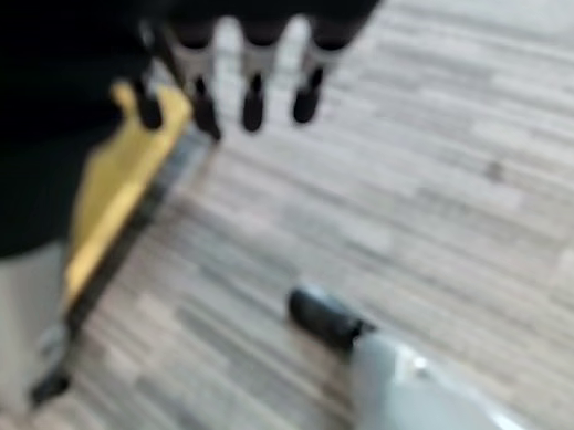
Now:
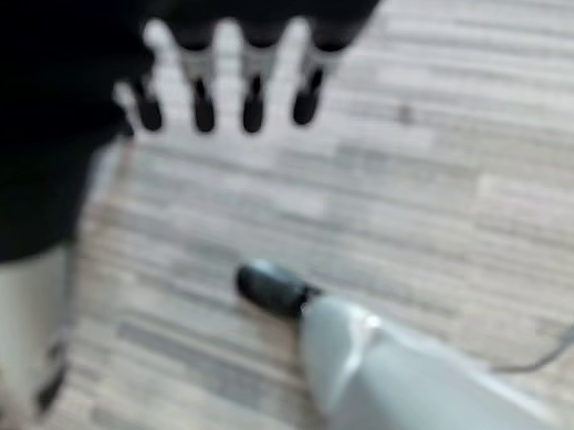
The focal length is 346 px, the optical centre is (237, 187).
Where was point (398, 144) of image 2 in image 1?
[482, 199]
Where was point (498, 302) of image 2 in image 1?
[558, 380]
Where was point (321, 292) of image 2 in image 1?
[375, 328]
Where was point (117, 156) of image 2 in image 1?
[201, 156]
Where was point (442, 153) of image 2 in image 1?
[528, 217]
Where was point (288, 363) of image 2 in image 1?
[331, 387]
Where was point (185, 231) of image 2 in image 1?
[251, 237]
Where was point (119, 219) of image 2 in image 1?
[194, 212]
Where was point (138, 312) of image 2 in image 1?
[195, 300]
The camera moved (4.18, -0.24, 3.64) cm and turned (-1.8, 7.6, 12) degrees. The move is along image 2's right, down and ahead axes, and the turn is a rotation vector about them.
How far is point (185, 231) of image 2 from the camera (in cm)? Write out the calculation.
In image 1: (251, 237)
Lens distortion: small
Without the rotation = (251, 237) rotated by (1.8, -7.6, -12) degrees = (214, 227)
Shift in x = 214 − 185 = 29 px
Pixels from centre = 214 − 237 = -23 px
Depth = (focal length × move right − pixels from centre × move ahead) ÷ shift = (346 × 4.18 − (-23) × 3.64) ÷ 29 = (1446.28 − (-83.72)) ÷ 29 = 1530 ÷ 29 = 52.8 cm
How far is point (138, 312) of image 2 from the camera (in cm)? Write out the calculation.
In image 1: (195, 300)
Lens distortion: small
Without the rotation = (195, 300) rotated by (1.8, -7.6, -12) degrees = (172, 301)
Shift in x = 172 − 138 = 34 px
Pixels from centre = 172 − 237 = -65 px
Depth = (focal length × move right − pixels from centre × move ahead) ÷ shift = (346 × 4.18 − (-65) × 3.64) ÷ 34 = (1446.28 − (-236.6)) ÷ 34 = 1682.88 ÷ 34 = 49.5 cm
